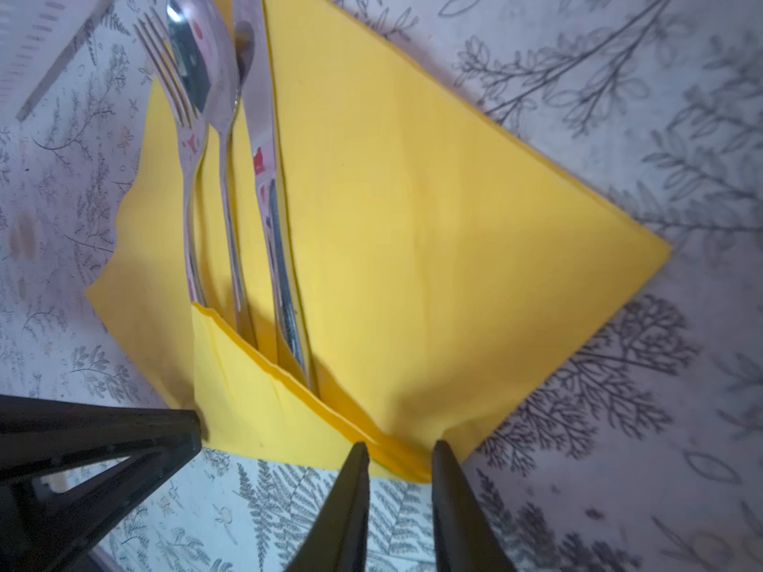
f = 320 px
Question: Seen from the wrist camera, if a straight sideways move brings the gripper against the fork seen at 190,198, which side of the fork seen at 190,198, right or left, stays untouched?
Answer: left

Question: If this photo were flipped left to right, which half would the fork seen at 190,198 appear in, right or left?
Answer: right

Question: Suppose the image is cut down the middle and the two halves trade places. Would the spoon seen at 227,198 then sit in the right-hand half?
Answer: yes

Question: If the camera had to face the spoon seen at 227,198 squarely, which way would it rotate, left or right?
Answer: left

